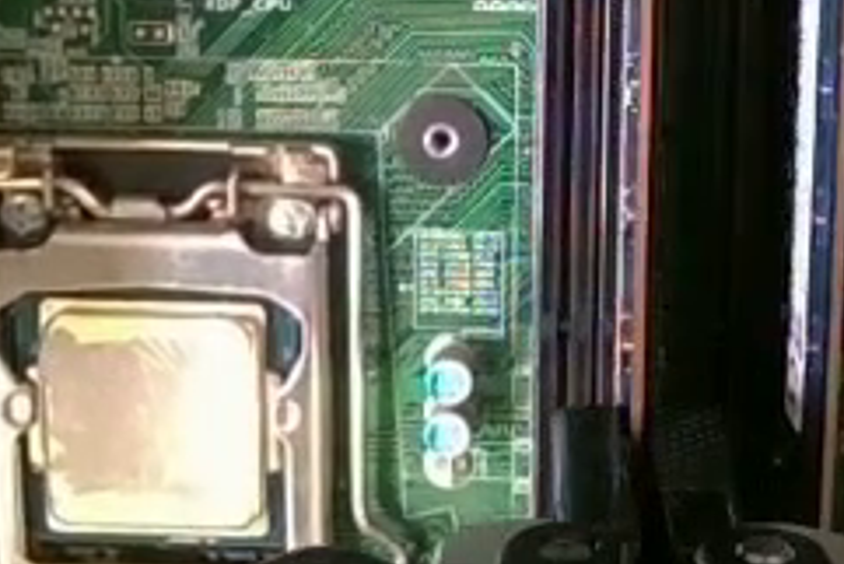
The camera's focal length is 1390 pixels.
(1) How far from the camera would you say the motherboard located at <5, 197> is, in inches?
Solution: 7.2 inches
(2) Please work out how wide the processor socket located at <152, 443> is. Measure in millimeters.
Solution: 30 millimeters
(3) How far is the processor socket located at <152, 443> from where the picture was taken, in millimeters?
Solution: 184 millimeters
